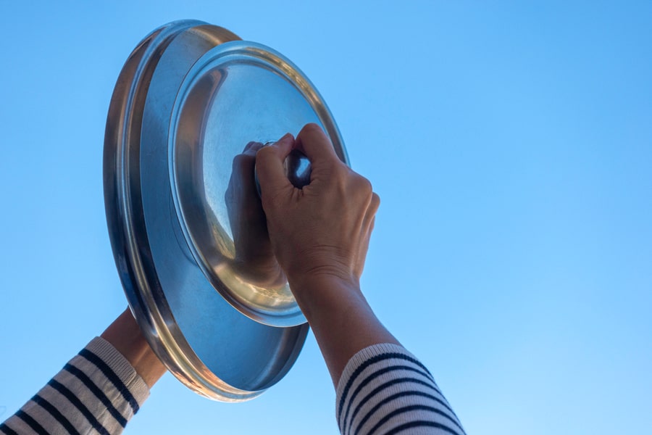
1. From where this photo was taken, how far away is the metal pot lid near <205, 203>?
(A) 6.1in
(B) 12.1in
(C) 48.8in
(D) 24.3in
D
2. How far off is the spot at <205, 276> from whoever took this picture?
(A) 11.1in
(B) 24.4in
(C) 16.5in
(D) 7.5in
B
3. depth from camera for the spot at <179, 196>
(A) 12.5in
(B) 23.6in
B
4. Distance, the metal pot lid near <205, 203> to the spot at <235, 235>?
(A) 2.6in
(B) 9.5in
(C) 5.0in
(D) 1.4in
D
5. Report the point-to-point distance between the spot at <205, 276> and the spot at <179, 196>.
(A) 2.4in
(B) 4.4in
A
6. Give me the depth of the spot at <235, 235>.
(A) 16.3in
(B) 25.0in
B
